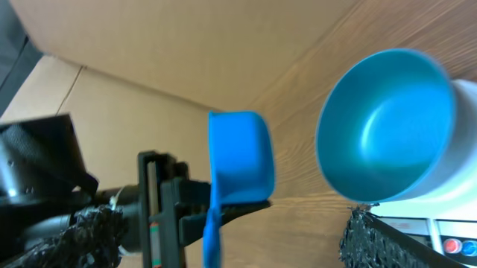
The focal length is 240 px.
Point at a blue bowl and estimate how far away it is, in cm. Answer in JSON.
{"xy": [384, 129], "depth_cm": 30.8}
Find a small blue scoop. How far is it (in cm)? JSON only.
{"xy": [242, 168], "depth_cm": 18.4}
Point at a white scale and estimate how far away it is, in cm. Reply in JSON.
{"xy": [434, 217], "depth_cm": 25.0}
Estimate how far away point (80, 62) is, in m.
0.784
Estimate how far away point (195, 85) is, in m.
0.833
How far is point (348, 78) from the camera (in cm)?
31.0
